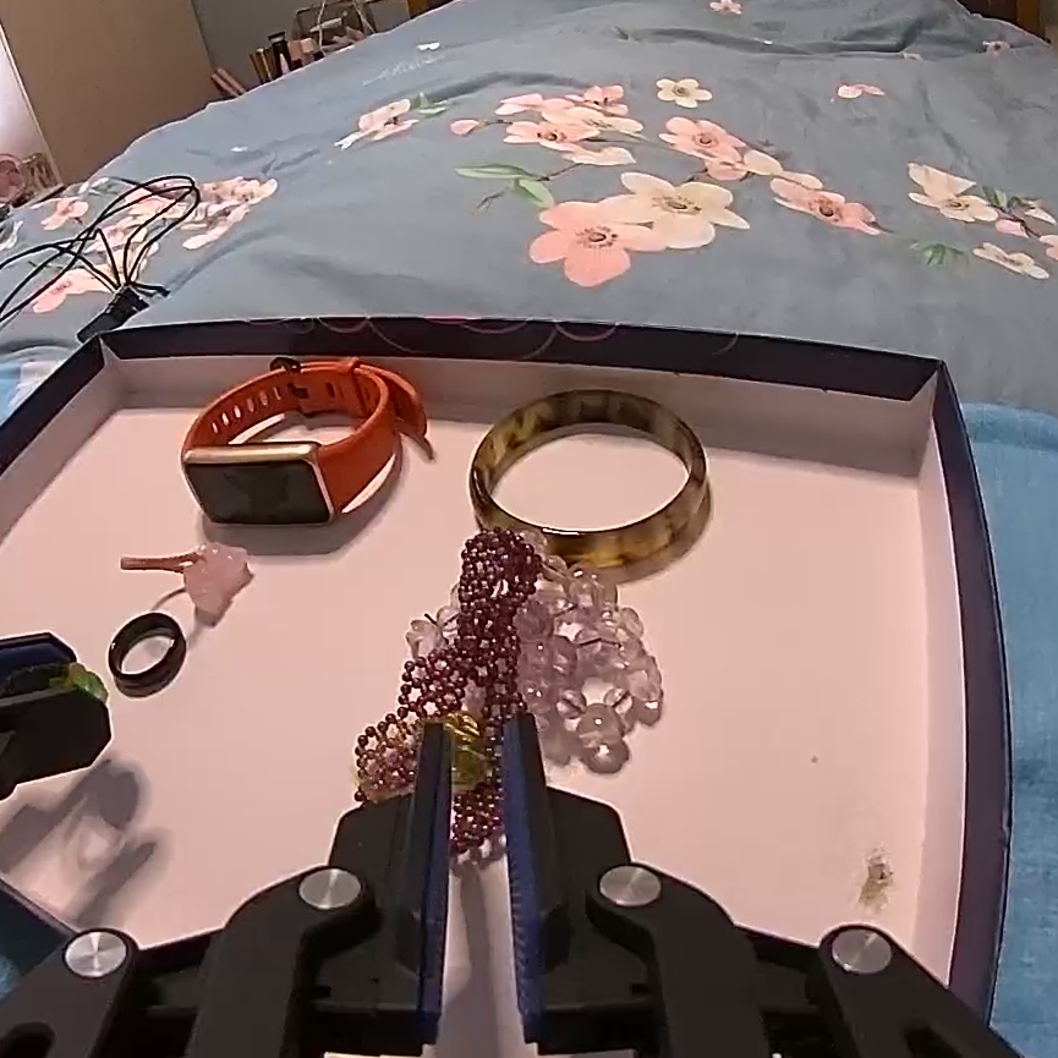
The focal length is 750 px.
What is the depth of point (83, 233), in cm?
80.5
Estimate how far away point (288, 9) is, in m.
2.04
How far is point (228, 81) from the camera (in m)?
2.30
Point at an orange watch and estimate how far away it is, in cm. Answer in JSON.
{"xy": [246, 483], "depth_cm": 19.9}
